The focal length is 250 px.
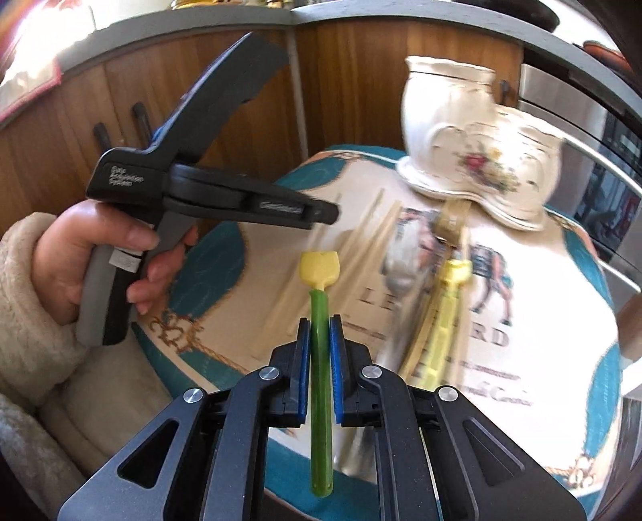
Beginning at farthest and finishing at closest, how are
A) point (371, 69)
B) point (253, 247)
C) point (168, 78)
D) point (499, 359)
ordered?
1. point (371, 69)
2. point (168, 78)
3. point (253, 247)
4. point (499, 359)

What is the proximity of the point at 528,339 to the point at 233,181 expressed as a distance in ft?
0.676

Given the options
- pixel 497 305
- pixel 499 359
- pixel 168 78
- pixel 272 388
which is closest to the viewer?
pixel 272 388

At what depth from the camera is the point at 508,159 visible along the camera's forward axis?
15.4 centimetres

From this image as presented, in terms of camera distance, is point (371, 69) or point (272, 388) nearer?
point (272, 388)

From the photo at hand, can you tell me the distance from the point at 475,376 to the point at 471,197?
173mm

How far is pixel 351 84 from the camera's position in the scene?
41.6cm

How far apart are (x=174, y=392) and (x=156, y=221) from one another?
11.1cm

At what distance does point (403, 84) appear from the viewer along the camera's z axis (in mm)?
366

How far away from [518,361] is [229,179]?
197 millimetres

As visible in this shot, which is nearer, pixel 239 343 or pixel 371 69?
pixel 239 343

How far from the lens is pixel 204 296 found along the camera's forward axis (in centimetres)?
17.6

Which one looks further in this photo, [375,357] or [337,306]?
[337,306]

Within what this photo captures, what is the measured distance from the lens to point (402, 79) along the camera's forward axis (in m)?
0.359

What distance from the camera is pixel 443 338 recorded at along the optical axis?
0.131 meters

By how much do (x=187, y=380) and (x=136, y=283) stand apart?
69mm

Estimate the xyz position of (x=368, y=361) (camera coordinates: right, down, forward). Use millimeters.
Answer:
(18, 39, 88)

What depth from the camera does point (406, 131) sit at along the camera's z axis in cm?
21.3

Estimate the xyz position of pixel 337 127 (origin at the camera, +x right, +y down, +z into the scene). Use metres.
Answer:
(0.037, -0.304, 0.507)

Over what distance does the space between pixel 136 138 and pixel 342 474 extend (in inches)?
15.81

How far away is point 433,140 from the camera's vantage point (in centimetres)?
18.6

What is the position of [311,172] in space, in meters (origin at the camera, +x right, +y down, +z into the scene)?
(-0.012, -0.109, 0.292)

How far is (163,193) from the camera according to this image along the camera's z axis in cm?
8.8
